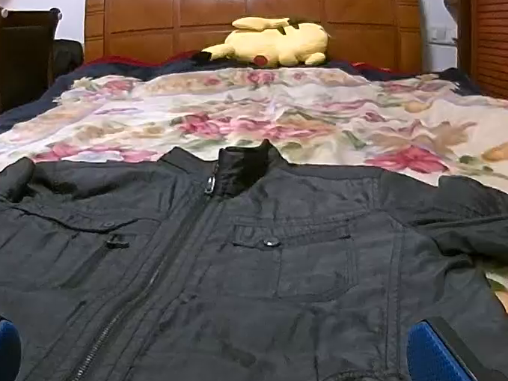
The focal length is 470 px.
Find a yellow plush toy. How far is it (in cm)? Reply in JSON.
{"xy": [259, 41], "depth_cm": 160.1}
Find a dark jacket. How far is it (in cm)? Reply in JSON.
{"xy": [209, 321], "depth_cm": 29.0}
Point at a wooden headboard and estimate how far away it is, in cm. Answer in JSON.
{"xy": [151, 14], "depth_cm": 180.8}
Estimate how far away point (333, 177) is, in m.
0.560
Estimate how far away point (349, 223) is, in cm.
43.3
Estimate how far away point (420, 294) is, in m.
0.304
